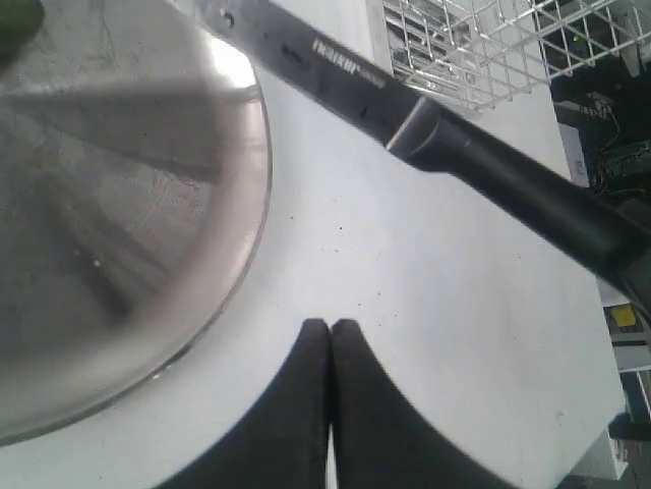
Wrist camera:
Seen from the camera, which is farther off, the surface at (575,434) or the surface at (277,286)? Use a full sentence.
Of the surface at (575,434) and the surface at (277,286), the camera is farther from the surface at (575,434).
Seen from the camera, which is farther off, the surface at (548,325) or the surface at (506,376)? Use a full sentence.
Of the surface at (548,325) and the surface at (506,376), the camera is farther from the surface at (548,325).
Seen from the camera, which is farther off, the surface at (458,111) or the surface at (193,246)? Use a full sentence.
Of the surface at (458,111) and the surface at (193,246), the camera is farther from the surface at (458,111).
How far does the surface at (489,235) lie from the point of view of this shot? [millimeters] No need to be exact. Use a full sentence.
The camera sees the surface at (489,235) at a depth of 472 mm.
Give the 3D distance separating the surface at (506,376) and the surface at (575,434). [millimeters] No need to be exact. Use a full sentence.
Between the surface at (506,376) and the surface at (575,434), the distance is 141 mm.
